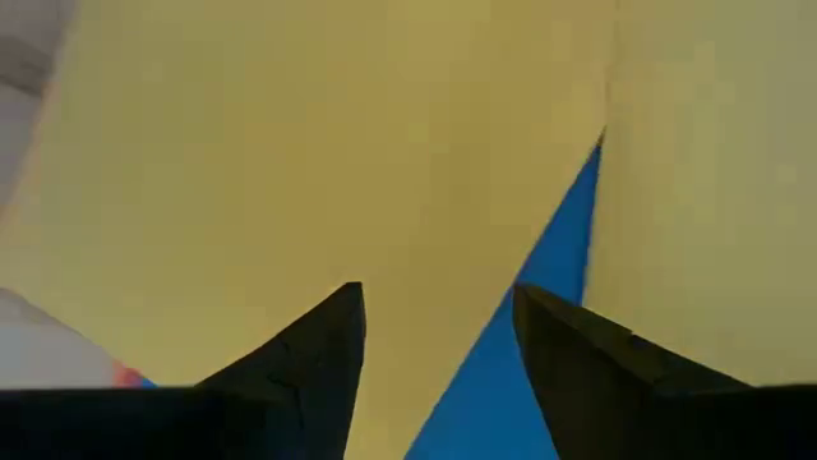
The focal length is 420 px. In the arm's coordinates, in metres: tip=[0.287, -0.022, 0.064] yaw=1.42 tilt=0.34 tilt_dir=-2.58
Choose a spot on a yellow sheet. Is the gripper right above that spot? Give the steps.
Yellow sheet: pixel (296, 147)
Spot straight below the gripper: (470, 258)
Error right in the picture ~ -0.078 m
Error up in the picture ~ 0.048 m
Picture right, in the arm's axes = (cos(yaw), sin(yaw)) = (cos(1.42), sin(1.42)) = (0.150, 0.989)
Picture up, in the arm's axes = (-sin(yaw), cos(yaw)) = (-0.989, 0.150)
Move = error right * picture right + error up * picture up = -0.078 * (0.150, 0.989) + 0.048 * (-0.989, 0.150) = (-0.059, -0.070) m
New position = tip + move = (0.287, -0.022) + (-0.059, -0.070) = (0.228, -0.092) m
Length of the move = sqrt((-0.059)**2 + (-0.070)**2) = 0.092 m
Lined up (within 0.02 m)? 0.092 >= 0.02, so no
